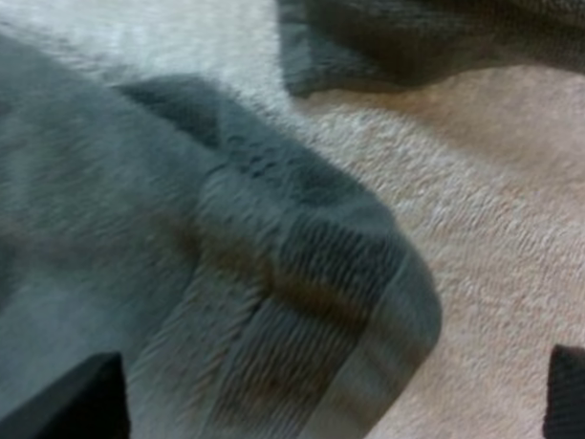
| the spot at pixel (451, 285) depth value | 25cm |
| sensor-to-spot at pixel (3, 240) distance | 18cm |
| the spot at pixel (513, 76) range from camera | 25cm |
| the spot at pixel (332, 163) distance from viewpoint | 24cm |
| the spot at pixel (410, 101) depth estimate | 24cm |
| the spot at pixel (23, 272) depth estimate | 18cm |
